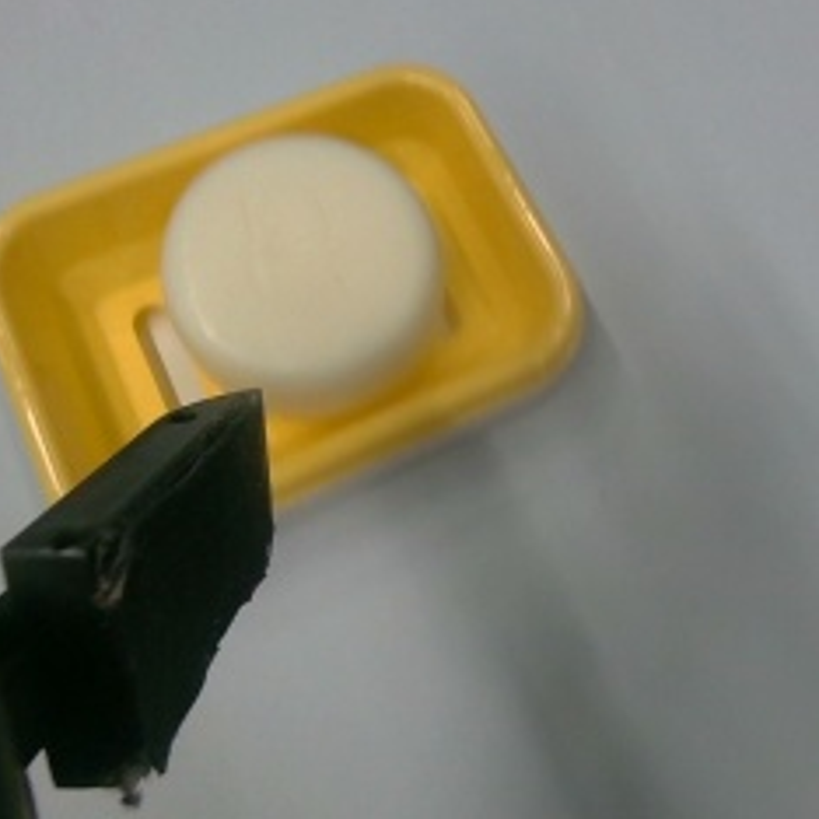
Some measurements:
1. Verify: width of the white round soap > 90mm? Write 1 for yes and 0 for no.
0
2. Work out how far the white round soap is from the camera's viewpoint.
Approximately 168mm.
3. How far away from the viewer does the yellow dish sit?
193mm, roughly.
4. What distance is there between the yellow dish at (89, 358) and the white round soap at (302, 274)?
Close to 68mm.
